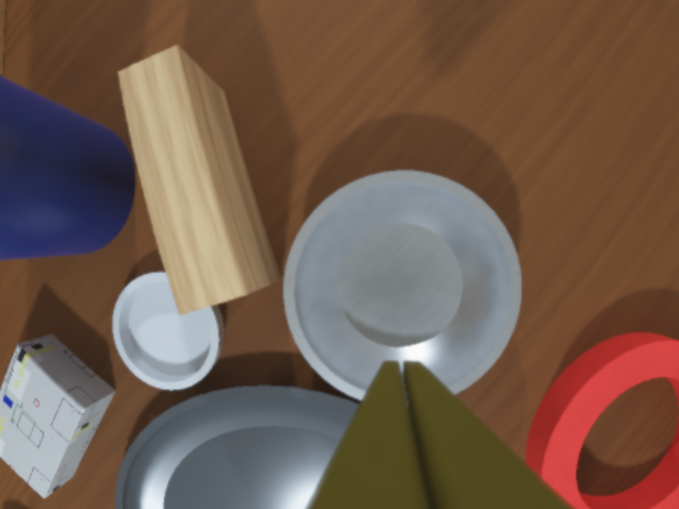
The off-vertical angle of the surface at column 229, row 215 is 1 degree.
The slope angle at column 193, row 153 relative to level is 1 degree.
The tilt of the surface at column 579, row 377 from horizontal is 89 degrees.
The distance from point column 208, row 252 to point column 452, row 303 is 0.107 metres.
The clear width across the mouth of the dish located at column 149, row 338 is 0.048 metres.
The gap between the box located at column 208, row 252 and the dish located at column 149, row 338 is 0.007 metres.
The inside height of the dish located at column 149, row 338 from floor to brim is 0.009 metres.
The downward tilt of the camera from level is 86 degrees.
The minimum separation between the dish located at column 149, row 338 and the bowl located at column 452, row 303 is 0.038 metres.
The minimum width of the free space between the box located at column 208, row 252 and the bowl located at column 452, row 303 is 0.006 metres.
